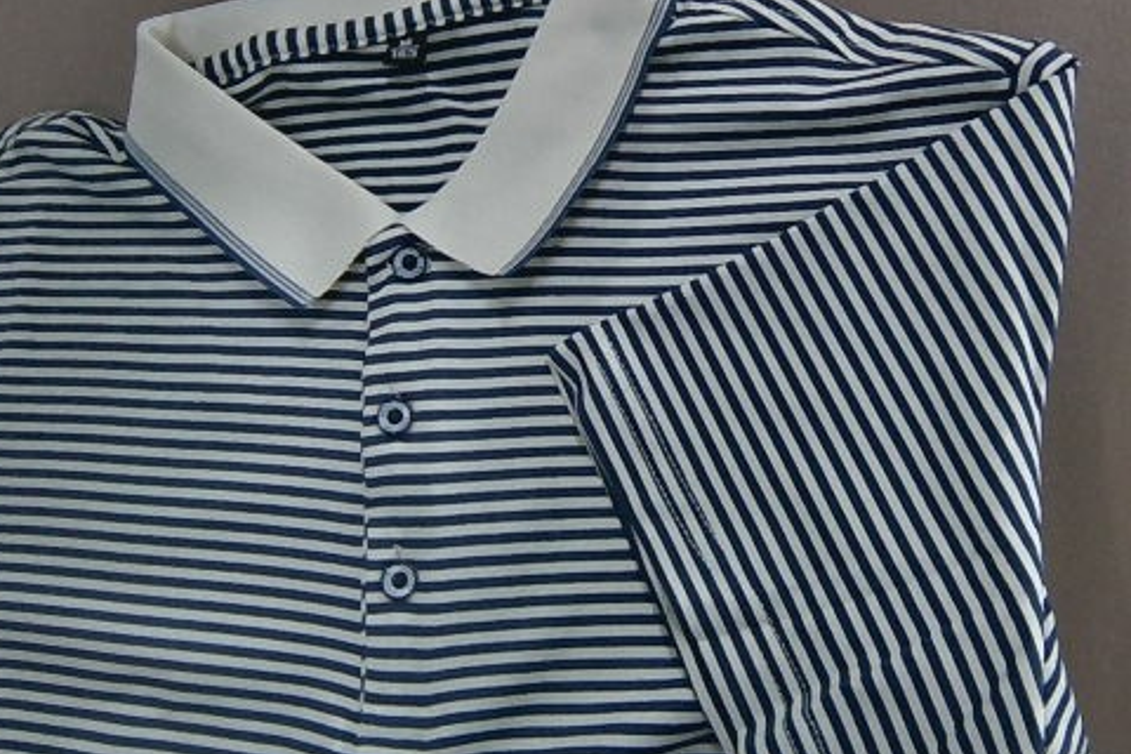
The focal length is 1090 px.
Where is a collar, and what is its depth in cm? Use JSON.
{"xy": [286, 213], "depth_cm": 35.8}
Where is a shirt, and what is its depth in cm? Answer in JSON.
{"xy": [484, 425], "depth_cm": 34.0}
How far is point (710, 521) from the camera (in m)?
0.321
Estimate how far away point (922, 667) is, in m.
0.296
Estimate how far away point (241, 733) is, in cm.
33.0
